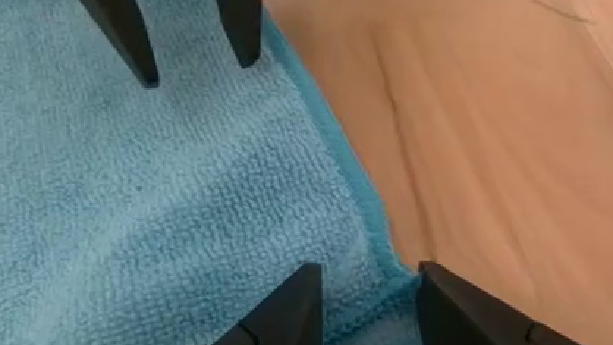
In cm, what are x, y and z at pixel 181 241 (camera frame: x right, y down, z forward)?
(-3.3, 1.8, 12.5)

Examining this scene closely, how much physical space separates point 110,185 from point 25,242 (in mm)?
27

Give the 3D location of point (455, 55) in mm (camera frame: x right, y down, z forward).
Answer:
(48, -38, 154)

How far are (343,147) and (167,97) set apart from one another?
0.202 feet

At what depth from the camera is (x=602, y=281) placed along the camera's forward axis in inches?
4.26

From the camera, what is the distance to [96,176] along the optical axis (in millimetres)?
144

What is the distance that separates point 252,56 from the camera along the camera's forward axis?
14.3 centimetres

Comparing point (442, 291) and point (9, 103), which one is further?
point (9, 103)

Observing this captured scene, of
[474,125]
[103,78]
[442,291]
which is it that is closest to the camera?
[442,291]

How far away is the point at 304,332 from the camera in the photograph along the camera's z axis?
0.074 metres

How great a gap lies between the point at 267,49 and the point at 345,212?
2.71 inches

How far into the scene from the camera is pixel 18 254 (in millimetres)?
133

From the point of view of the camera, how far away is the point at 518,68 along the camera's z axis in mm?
148

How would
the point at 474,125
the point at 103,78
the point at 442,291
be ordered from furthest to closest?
the point at 103,78
the point at 474,125
the point at 442,291

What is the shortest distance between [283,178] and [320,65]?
0.048 metres

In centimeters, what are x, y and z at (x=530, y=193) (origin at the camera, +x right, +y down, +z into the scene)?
(6.0, 0.5, 12.4)

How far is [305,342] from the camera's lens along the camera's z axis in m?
0.074

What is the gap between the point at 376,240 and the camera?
0.385 ft

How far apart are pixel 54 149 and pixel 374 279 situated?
0.355 feet

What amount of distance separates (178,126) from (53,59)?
0.061 metres

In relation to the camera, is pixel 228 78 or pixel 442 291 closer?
pixel 442 291

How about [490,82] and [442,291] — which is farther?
[490,82]

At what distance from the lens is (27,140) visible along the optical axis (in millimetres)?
156
